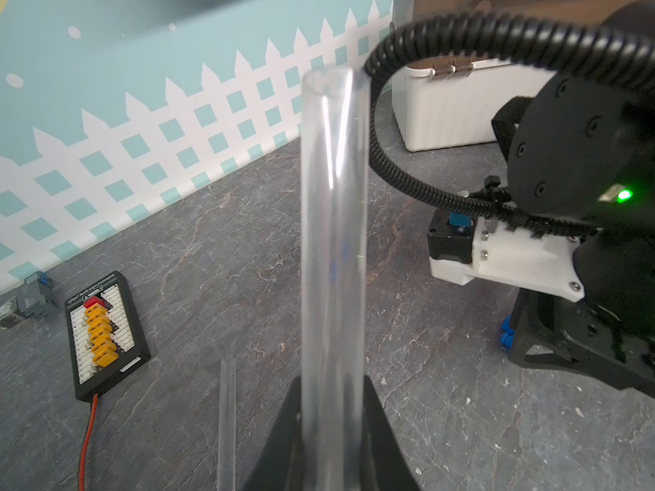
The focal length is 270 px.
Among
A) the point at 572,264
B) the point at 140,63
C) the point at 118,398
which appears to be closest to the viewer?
the point at 572,264

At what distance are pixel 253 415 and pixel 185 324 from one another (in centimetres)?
13.8

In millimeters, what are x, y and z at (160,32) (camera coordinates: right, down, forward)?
(-239, -286, 388)

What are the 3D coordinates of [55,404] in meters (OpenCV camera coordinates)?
(-0.292, 0.160, 0.302)

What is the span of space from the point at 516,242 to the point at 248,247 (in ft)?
1.06

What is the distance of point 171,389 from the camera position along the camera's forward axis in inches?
11.59

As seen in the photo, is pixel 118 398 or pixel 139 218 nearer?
pixel 118 398

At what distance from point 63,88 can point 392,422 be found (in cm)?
54.6

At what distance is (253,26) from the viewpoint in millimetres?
447

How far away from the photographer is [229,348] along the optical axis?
312 millimetres

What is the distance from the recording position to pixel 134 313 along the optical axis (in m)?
0.35

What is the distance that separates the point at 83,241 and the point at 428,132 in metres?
0.61

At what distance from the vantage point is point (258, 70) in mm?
489

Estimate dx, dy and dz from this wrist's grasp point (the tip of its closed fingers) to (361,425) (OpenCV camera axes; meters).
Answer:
(0.008, -0.004, -0.024)

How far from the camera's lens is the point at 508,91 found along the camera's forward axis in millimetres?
389

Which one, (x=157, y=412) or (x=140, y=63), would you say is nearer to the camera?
(x=157, y=412)

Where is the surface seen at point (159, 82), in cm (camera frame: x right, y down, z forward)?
(-25.7, -23.5, 41.7)

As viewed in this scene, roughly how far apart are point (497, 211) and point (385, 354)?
6.83 inches

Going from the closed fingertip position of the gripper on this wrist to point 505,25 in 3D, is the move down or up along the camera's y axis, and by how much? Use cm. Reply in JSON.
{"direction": "up", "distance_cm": 10.2}

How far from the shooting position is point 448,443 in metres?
0.23

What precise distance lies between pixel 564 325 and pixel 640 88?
139 mm

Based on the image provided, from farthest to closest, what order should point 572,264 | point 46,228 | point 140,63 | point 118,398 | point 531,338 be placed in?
1. point 46,228
2. point 140,63
3. point 118,398
4. point 531,338
5. point 572,264

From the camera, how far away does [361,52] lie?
1.934 feet

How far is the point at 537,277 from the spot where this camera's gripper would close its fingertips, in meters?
0.16

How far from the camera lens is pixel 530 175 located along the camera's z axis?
120 mm

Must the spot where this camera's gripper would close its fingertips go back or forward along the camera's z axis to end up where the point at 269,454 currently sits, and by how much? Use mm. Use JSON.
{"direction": "back", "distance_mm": 30}
